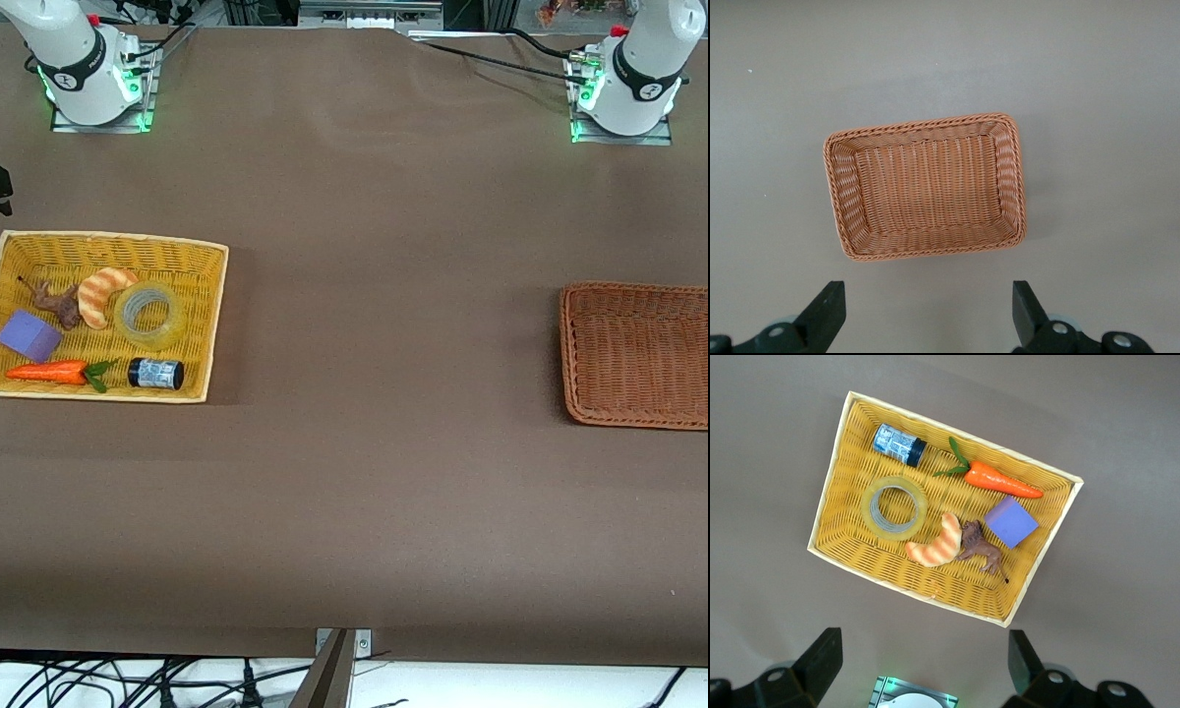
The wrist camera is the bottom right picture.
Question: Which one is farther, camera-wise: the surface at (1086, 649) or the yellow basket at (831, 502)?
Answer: the surface at (1086, 649)

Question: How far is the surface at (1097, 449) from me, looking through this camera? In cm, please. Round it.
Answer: about 49 centimetres

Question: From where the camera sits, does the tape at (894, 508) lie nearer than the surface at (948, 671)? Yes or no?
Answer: yes

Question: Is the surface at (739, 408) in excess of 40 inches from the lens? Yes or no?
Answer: no

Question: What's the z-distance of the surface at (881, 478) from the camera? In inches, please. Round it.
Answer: about 18 inches

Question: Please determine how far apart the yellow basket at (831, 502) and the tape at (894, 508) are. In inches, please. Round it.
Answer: about 4 inches

